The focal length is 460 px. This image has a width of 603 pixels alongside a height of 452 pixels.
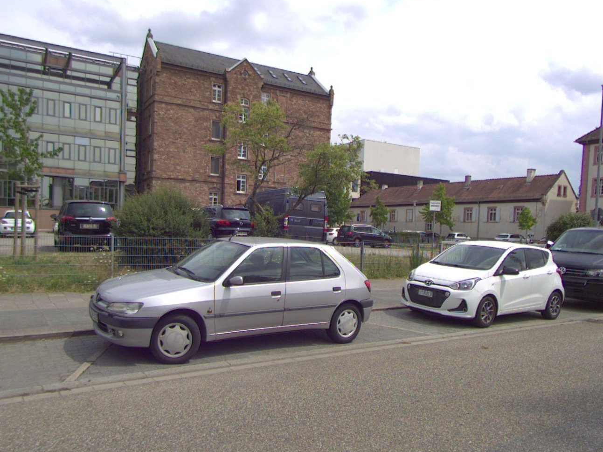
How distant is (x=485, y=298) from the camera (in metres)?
8.68

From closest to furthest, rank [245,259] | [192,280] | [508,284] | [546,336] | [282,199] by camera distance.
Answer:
[192,280] < [245,259] < [546,336] < [508,284] < [282,199]

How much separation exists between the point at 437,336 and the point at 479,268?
2.08 meters

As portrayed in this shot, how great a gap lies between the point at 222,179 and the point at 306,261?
45.3 m

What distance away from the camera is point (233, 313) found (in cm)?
559

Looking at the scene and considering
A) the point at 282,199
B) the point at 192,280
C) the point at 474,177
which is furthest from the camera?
the point at 474,177

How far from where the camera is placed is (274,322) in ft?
20.0

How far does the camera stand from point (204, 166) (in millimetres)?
50509

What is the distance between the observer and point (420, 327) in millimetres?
7675

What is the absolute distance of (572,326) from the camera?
8591 millimetres

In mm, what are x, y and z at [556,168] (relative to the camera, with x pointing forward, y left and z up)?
(58402, -30522, 6513)

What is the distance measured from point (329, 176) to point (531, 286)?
617 centimetres

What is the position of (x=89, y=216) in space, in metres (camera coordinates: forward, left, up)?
(13.78, 6.58, 0.27)

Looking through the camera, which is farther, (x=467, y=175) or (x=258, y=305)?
(x=467, y=175)

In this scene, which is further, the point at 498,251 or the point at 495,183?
the point at 495,183

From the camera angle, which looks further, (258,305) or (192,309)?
(258,305)

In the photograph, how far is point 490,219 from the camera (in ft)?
204

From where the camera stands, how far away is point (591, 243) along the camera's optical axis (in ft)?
43.7

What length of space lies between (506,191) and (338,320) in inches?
2361

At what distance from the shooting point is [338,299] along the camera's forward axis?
21.9 feet

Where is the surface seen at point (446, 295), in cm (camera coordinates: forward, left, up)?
(847, -258, -121)

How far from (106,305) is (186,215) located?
7.32 metres

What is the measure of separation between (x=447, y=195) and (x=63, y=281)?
58.7 meters
